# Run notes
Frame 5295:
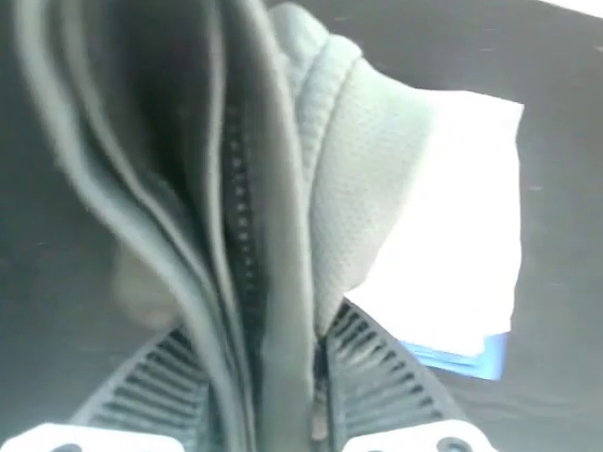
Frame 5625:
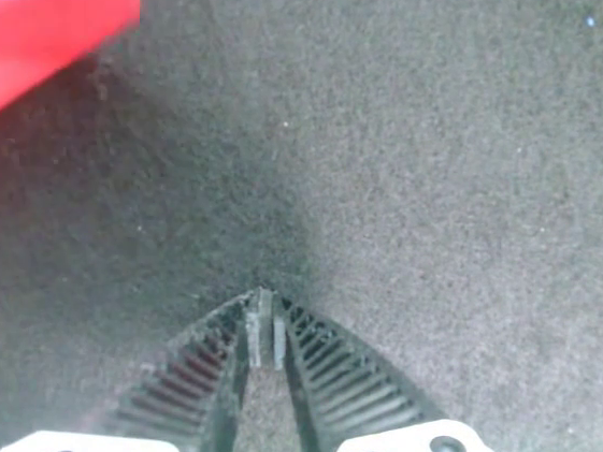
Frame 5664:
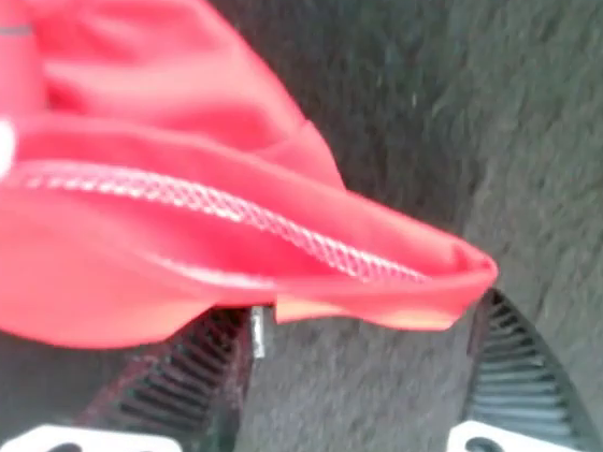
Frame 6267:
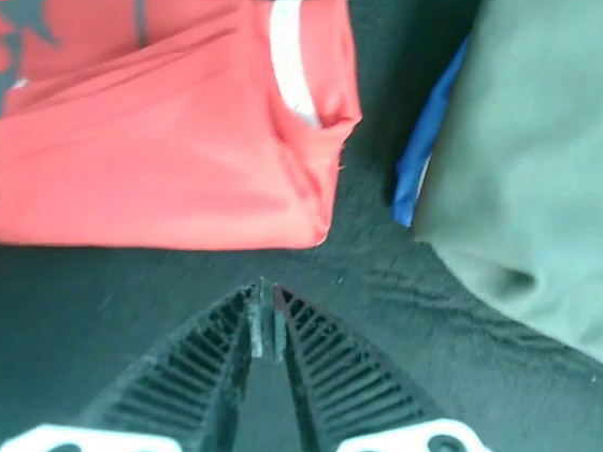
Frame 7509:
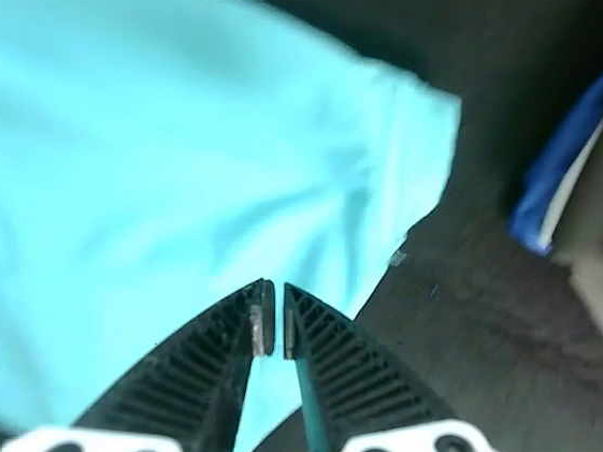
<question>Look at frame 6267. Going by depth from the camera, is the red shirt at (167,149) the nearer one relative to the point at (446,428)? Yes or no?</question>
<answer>No.</answer>
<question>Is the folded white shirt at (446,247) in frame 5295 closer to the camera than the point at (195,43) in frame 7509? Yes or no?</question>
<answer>No.</answer>
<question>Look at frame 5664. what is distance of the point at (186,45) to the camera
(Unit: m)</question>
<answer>0.122m.</answer>
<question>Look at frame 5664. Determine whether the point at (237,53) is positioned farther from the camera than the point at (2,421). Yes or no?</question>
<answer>No.</answer>
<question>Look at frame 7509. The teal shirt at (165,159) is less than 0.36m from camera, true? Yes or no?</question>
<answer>Yes.</answer>
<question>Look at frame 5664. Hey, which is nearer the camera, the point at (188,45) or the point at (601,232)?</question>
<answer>The point at (188,45).</answer>
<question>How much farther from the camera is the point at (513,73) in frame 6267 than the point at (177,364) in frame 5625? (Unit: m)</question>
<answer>0.084m.</answer>
